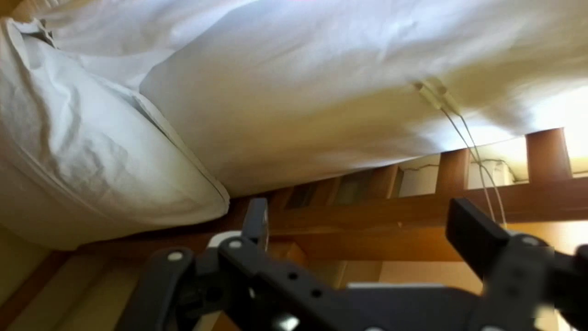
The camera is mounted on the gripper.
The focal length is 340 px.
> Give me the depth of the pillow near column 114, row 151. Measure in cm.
About 52.5 cm
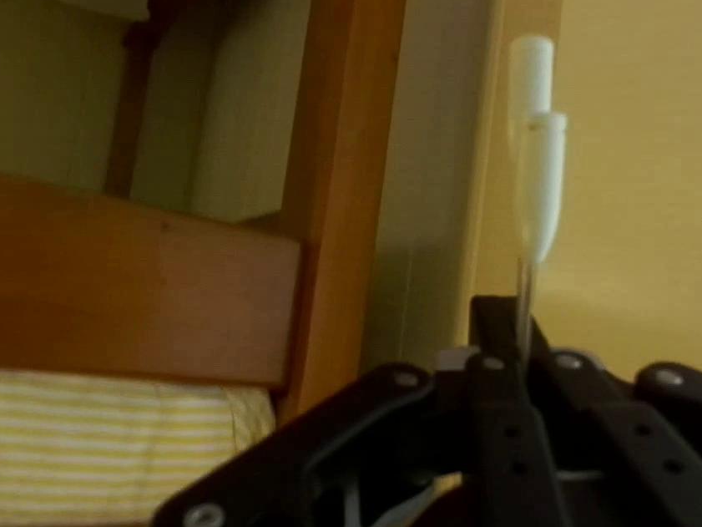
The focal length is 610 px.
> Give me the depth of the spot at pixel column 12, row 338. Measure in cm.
About 32.4 cm
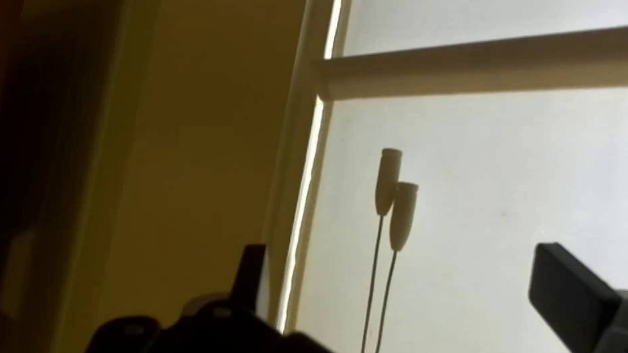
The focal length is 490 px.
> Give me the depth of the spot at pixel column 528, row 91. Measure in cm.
About 21.6 cm
